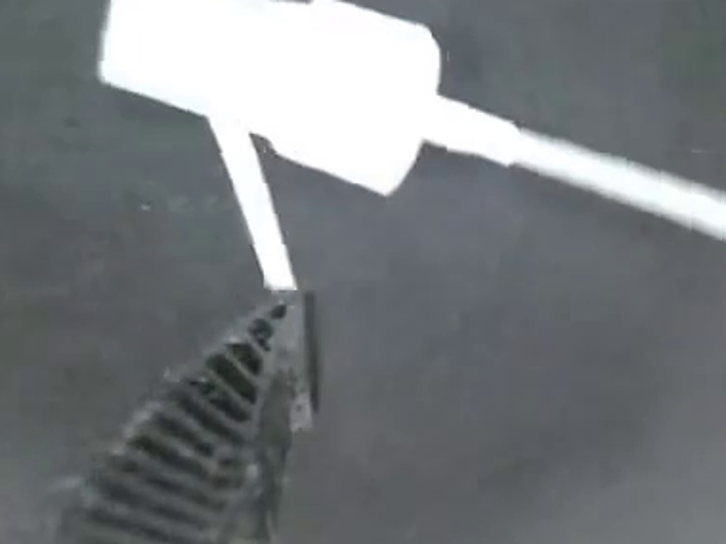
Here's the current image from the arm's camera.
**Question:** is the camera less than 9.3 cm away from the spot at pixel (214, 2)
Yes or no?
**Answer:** No

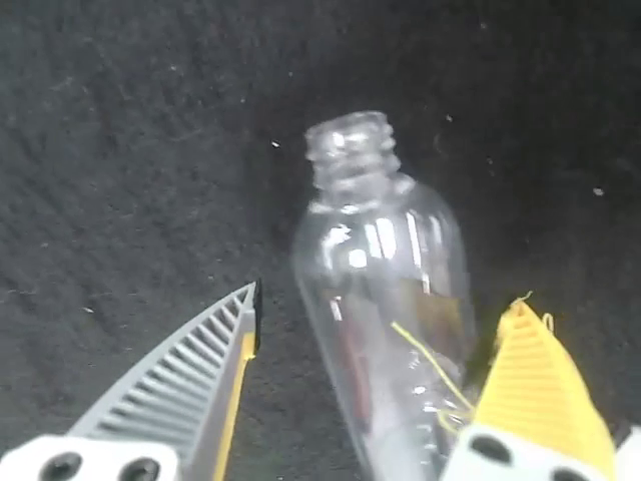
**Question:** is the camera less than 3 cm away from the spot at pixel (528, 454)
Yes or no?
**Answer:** No

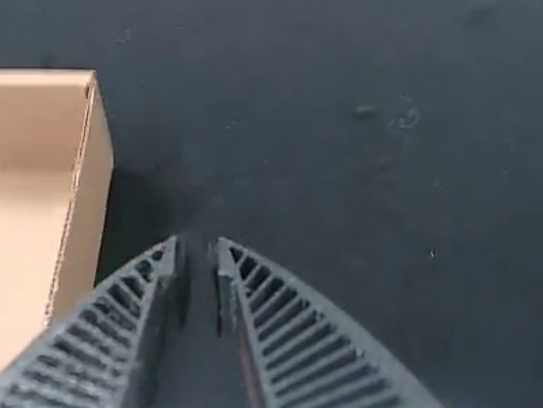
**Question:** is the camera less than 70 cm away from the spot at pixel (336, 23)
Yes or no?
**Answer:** Yes

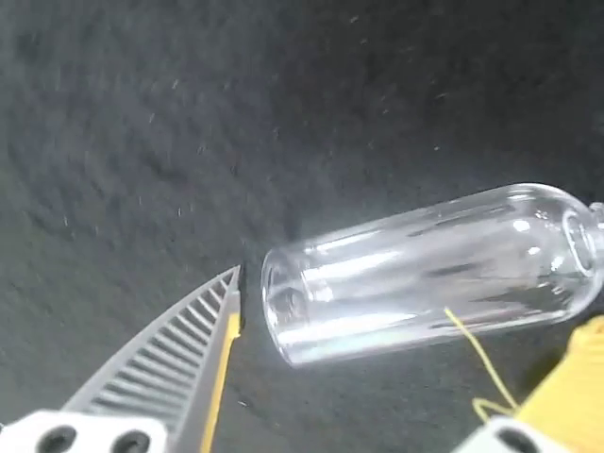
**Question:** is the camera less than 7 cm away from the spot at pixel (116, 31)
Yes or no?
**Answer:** No

